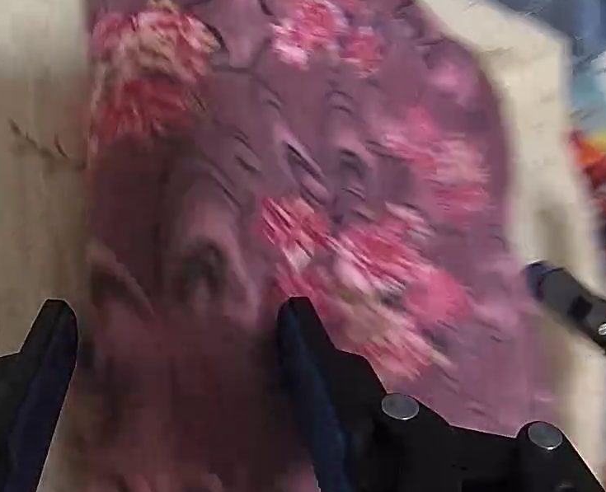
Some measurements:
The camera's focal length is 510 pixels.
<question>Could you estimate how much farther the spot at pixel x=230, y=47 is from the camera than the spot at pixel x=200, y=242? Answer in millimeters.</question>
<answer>Roughly 26 mm</answer>
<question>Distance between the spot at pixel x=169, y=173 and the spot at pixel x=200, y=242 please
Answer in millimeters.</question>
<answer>Roughly 20 mm</answer>
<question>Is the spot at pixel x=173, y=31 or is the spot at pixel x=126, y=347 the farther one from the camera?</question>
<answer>The spot at pixel x=173, y=31</answer>
